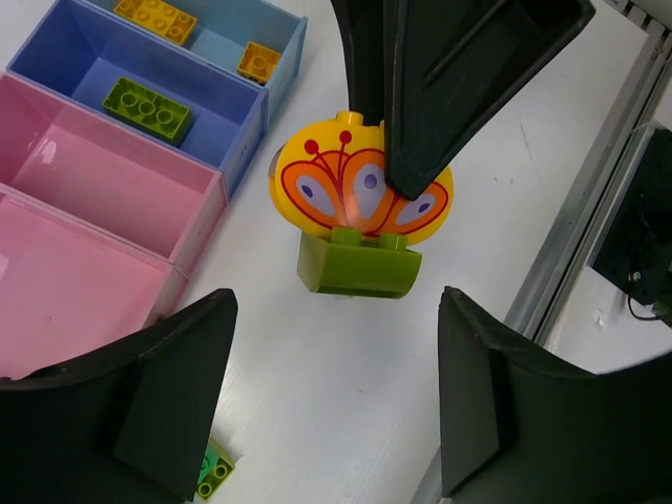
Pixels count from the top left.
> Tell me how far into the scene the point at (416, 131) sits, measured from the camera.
About 14cm
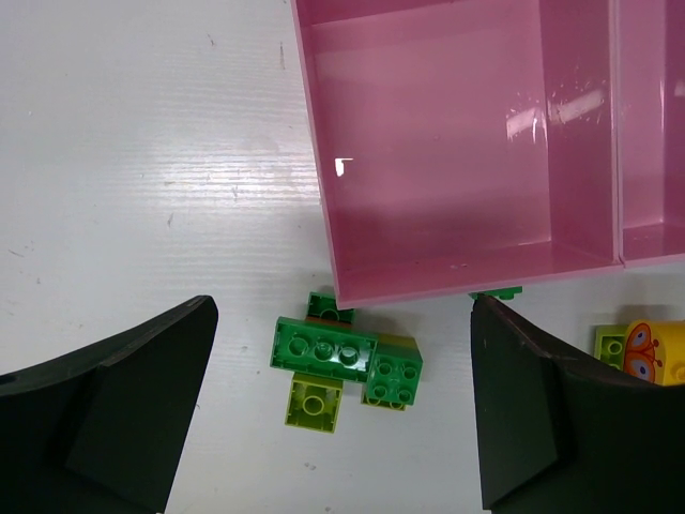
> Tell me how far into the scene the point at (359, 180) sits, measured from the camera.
About 28cm
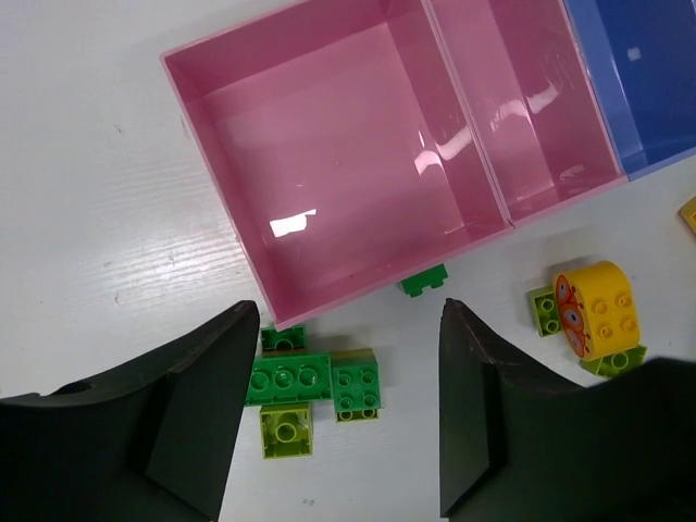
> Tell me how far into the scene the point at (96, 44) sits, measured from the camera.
About 30cm
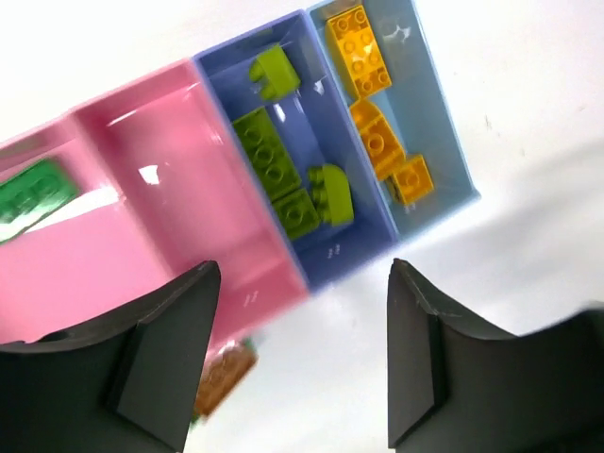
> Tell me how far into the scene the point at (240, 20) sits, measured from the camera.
About 28cm
